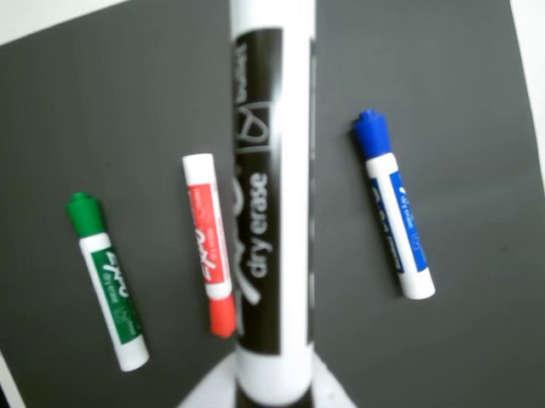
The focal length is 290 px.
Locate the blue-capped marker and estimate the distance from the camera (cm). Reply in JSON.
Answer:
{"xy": [392, 218], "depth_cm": 17.9}

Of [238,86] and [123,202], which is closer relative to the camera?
[238,86]

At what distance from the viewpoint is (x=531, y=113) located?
0.612 ft

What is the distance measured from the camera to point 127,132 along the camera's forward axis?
0.645 ft

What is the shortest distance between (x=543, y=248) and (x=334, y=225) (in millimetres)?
142

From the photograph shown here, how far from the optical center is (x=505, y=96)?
0.19 m

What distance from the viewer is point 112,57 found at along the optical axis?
19.1cm

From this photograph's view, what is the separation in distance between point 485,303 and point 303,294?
0.664 ft

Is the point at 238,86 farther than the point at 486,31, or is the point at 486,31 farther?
the point at 486,31

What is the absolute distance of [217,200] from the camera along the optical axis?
189mm

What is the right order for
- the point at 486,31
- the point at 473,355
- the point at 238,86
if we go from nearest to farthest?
the point at 238,86 → the point at 486,31 → the point at 473,355

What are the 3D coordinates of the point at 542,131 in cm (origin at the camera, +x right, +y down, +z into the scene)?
(17.6, -5.0, 18.8)

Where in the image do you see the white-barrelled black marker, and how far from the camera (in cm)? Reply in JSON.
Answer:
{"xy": [273, 212], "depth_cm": 6.1}

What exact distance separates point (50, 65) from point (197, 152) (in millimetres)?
111

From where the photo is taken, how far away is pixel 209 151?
0.20 meters

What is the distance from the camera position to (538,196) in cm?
19.2

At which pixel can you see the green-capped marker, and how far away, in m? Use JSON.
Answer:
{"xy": [108, 280], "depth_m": 0.195}

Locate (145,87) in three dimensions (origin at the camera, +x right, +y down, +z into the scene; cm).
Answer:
(-8.2, -7.8, 19.3)

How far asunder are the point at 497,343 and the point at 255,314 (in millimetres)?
229

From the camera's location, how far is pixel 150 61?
19.1cm
